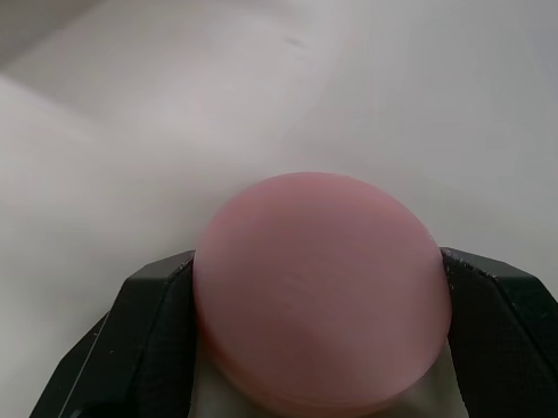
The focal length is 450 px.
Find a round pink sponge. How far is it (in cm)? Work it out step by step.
Location: (321, 295)
Endpoints: (201, 321), (444, 270)
Span in the image = sqrt((444 - 201)**2 + (321 - 270)**2) = 248 px
True span ~ 4.8 cm
Depth = focal length * true span / span in the image = 450 * 4.8 / 248 = 8.7 cm
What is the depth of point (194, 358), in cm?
8.5
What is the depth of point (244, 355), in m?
0.07
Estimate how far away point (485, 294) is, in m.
0.07
